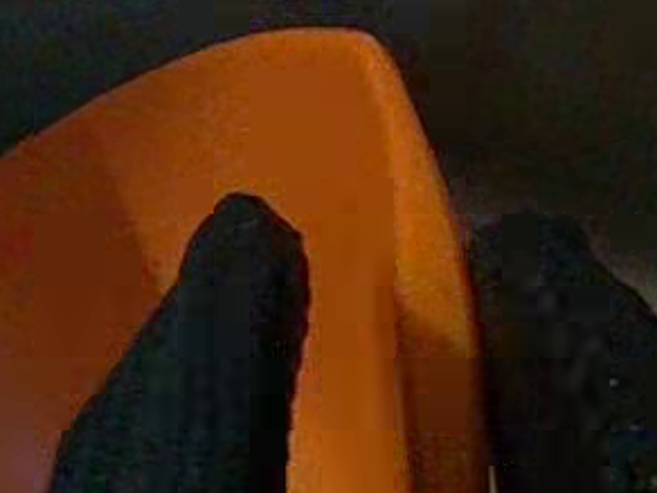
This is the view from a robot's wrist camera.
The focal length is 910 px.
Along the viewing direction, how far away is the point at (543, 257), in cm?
8.4 cm

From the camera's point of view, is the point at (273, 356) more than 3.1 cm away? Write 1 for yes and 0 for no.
1

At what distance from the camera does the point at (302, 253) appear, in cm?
9.5 cm

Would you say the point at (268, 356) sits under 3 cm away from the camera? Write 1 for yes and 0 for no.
0

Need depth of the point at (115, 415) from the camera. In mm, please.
68 mm

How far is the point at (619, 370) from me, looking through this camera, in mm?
70 mm

